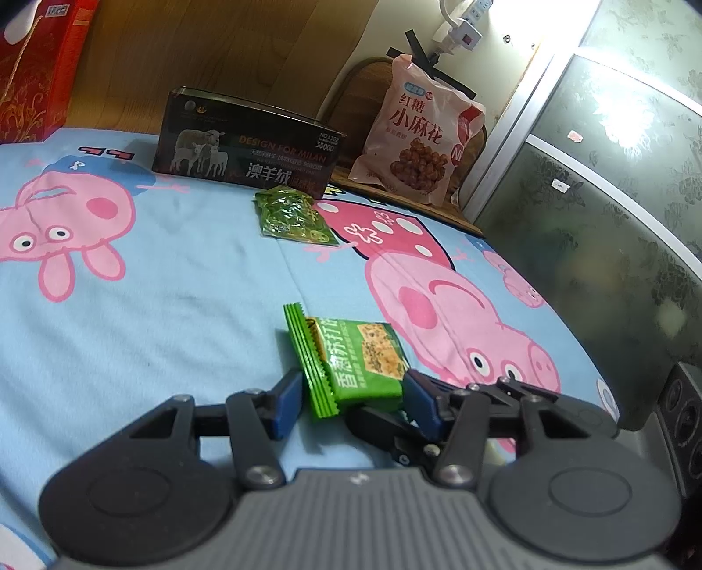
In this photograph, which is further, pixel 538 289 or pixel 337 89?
pixel 538 289

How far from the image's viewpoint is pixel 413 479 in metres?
0.060

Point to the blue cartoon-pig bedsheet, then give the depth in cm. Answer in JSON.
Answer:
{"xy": [152, 307], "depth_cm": 15.1}

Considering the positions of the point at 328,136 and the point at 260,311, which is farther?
the point at 328,136

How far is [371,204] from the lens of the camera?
44.9cm

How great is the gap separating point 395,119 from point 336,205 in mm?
206

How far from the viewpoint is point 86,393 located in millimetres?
99

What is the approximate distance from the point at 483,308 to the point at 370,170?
311mm

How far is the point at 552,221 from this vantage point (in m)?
0.569

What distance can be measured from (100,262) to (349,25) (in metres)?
0.472

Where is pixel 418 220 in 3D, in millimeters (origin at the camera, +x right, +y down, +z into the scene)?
(91, -123, 480)

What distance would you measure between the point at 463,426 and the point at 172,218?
0.788ft

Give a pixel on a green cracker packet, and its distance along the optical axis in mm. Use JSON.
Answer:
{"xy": [351, 361], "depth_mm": 155}

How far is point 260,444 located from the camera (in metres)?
0.070

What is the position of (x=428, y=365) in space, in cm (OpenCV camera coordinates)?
(4.9, 4.5, 22.3)

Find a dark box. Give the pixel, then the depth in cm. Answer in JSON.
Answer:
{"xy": [246, 140], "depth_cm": 28.9}

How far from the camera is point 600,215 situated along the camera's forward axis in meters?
0.479

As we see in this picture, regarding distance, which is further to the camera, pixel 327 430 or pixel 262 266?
pixel 262 266

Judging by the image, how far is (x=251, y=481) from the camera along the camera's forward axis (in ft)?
0.191

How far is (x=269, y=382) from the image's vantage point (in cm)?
15.5

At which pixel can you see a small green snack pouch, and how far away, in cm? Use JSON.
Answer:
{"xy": [292, 215], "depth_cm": 28.9}
